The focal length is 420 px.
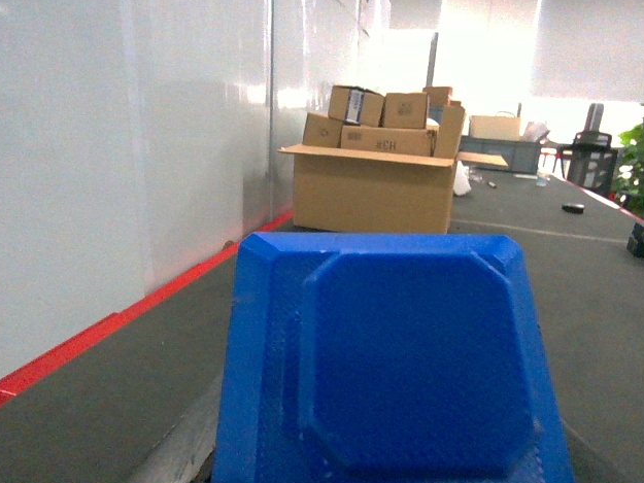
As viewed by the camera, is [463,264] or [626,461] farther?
[626,461]

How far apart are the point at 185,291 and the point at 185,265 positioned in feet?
0.41

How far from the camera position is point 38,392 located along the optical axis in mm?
532

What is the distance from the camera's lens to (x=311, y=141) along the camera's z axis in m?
1.26

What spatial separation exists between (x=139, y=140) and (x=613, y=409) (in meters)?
0.86

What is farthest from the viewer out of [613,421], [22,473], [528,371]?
[613,421]

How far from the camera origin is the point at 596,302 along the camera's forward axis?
875 millimetres

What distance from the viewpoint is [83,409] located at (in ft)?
1.66

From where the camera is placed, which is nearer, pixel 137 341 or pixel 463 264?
pixel 463 264

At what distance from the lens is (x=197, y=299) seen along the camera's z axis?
81.2 cm

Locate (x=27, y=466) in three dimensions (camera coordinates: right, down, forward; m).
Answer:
(-0.304, 0.233, 0.427)

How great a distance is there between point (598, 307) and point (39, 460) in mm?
972

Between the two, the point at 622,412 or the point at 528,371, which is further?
the point at 622,412

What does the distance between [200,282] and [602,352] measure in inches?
30.04

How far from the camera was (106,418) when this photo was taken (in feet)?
1.62

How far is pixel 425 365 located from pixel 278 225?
1294mm

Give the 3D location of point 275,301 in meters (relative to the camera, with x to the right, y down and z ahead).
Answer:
(-0.007, 0.009, 0.064)

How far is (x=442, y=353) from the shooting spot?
6.2 centimetres

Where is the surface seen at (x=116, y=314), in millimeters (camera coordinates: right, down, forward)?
(-372, 134, 755)

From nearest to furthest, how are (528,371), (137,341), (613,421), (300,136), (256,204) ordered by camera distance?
(528,371) → (613,421) → (137,341) → (256,204) → (300,136)

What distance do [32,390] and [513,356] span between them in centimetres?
64.7

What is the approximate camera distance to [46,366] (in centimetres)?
59.6

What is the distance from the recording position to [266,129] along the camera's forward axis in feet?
4.11
